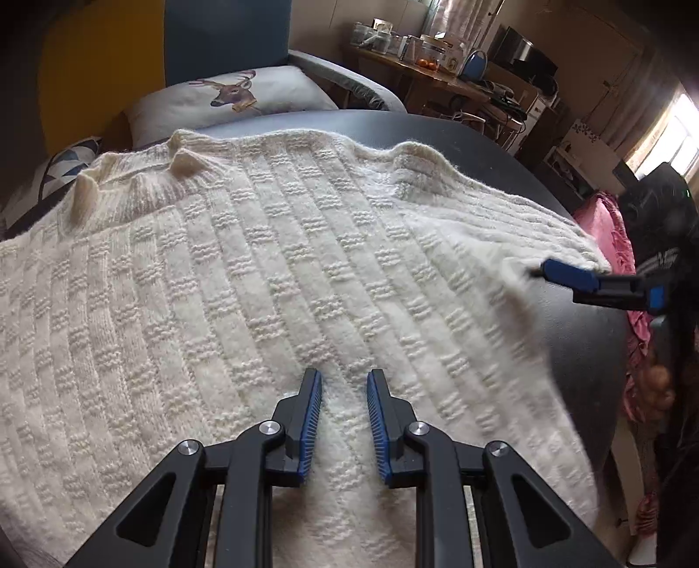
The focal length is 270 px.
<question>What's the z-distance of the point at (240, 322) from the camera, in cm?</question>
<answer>13.8 cm, roughly.</answer>
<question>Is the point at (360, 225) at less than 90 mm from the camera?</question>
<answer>No</answer>
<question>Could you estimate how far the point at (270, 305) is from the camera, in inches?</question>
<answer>I'd estimate 5.8 in.</answer>
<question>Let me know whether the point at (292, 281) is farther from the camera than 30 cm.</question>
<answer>No</answer>
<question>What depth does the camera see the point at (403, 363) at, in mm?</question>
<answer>146 mm or so.</answer>
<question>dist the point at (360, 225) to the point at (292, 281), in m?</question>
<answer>The distance is about 0.072 m.</answer>
